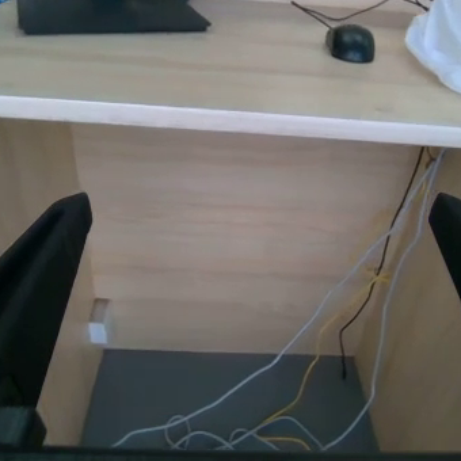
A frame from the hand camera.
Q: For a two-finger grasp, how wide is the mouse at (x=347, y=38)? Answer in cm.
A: 5.2 centimetres
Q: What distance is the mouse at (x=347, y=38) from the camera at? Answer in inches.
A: 19.9 inches
